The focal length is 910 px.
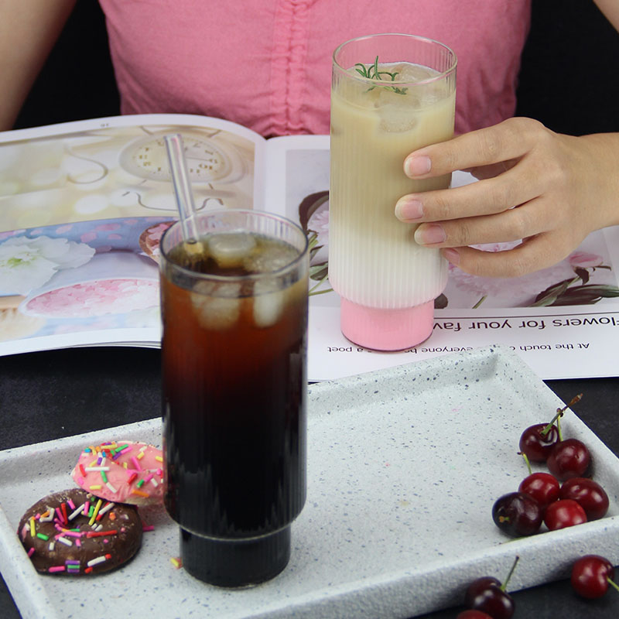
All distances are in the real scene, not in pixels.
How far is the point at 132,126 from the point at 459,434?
2.05ft

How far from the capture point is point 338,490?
646 mm

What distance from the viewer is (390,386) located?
2.40 ft

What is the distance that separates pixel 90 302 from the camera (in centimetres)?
83

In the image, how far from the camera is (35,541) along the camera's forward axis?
0.56m

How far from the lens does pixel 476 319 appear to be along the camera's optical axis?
857mm

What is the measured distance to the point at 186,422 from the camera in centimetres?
51

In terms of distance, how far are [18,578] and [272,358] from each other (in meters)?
0.20

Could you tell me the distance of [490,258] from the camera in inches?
32.2

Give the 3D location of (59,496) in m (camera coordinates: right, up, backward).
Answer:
(-0.16, -0.12, -0.59)

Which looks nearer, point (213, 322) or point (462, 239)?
point (213, 322)

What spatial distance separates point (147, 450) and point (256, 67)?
0.72 m

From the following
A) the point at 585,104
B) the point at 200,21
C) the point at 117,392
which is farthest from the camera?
the point at 585,104

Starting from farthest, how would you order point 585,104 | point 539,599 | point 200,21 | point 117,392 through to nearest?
point 585,104
point 200,21
point 117,392
point 539,599

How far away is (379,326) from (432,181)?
14cm

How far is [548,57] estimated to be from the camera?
145 centimetres

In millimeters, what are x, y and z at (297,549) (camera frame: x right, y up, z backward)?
(-8, -156, -592)

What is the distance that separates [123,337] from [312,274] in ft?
0.71

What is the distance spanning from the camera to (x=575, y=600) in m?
0.56

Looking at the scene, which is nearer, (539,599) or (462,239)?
(539,599)

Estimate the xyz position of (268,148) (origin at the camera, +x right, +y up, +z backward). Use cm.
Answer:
(-5, 19, -110)

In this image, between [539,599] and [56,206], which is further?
[56,206]

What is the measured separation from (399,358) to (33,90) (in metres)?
0.92
